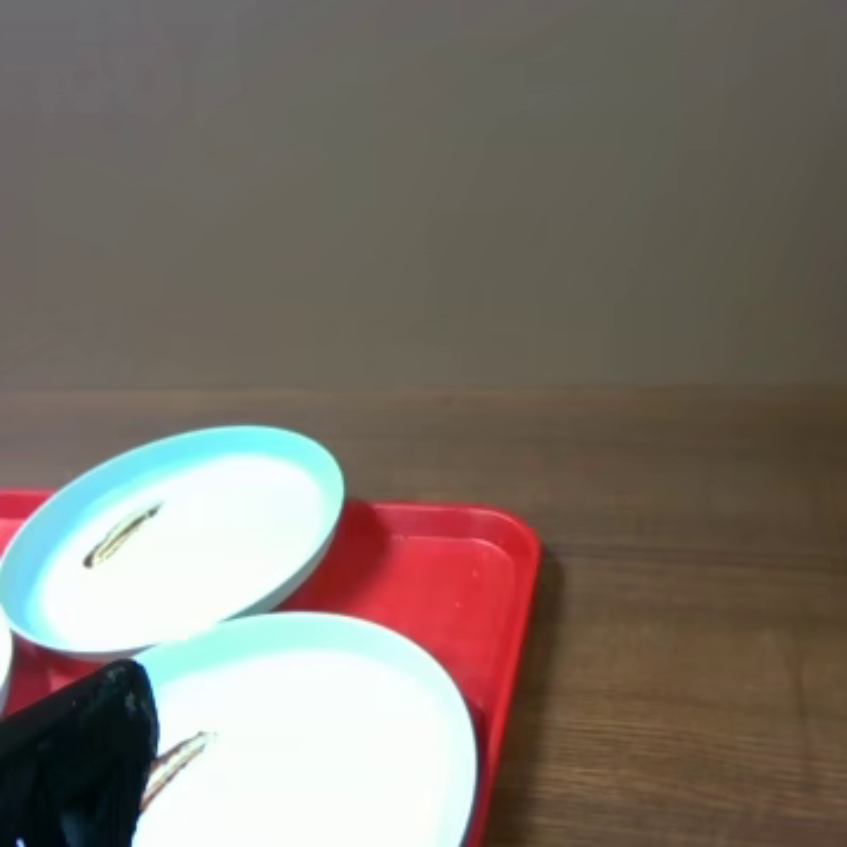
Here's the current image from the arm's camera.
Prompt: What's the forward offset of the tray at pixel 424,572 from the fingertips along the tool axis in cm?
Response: approximately 27.2 cm

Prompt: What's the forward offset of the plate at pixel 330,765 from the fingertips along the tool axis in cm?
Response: approximately 14.8 cm

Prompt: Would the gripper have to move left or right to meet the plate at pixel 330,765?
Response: left

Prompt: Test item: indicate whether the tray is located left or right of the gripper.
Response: left

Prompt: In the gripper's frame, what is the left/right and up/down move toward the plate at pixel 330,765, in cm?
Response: 7.7 cm left, 18.2 cm down

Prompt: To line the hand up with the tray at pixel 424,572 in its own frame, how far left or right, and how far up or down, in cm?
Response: 5.4 cm left, 17.7 cm down

